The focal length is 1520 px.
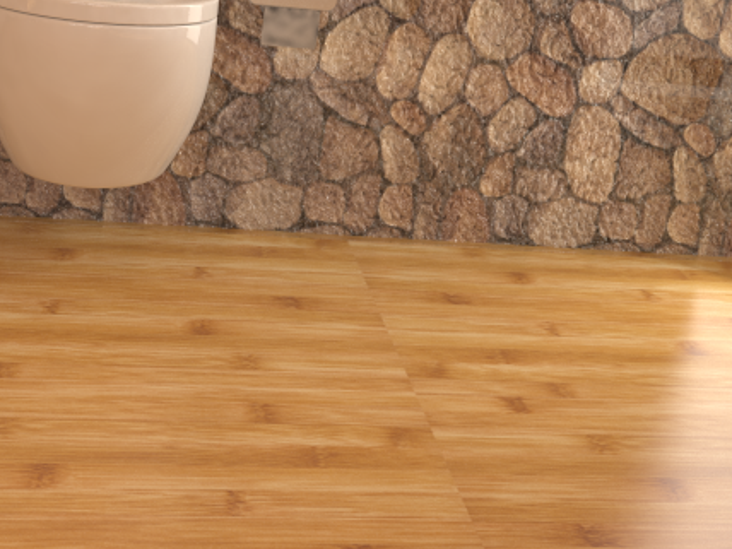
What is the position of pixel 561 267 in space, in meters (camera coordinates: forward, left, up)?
(2.93, -0.38, 0.01)

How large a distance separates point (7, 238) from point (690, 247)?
4.38ft

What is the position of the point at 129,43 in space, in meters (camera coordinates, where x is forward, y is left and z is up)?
(2.24, 0.35, 0.34)

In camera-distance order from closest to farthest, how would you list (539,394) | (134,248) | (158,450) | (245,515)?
(245,515), (158,450), (539,394), (134,248)

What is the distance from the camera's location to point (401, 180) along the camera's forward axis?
9.57 ft

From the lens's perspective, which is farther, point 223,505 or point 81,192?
point 81,192

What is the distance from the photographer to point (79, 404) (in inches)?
83.5

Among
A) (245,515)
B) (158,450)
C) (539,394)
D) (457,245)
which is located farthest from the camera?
(457,245)

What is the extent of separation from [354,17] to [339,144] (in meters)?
0.24

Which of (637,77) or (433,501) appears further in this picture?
(637,77)

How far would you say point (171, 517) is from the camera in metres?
1.85

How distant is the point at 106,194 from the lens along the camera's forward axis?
2.83 m

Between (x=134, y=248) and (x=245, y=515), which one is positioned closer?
(x=245, y=515)

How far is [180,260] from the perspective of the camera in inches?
107

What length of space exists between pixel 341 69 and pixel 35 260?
66cm

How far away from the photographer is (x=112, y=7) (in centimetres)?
222

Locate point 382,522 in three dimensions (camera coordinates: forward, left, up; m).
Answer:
(1.89, -0.02, -0.30)

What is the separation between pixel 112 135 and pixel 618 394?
0.88 m

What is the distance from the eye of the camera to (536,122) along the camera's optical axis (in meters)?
2.92

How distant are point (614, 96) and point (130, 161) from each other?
100cm

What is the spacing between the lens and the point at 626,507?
2003 millimetres

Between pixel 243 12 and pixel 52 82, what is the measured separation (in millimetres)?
572

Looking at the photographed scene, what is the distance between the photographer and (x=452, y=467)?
2059 millimetres
